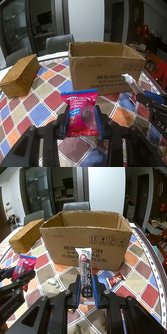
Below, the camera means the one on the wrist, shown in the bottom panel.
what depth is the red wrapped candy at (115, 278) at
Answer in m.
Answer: Roughly 0.205 meters from the viewpoint.
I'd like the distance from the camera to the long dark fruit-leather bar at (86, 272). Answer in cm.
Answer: Somewhere near 11.6 centimeters.
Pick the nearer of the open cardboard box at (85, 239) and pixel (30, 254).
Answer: The open cardboard box at (85, 239) is nearer the lens.
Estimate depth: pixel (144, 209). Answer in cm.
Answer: Roughly 179.3 centimeters.
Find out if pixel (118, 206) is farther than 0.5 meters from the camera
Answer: yes
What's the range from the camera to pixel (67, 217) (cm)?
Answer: Around 29.6 centimeters.
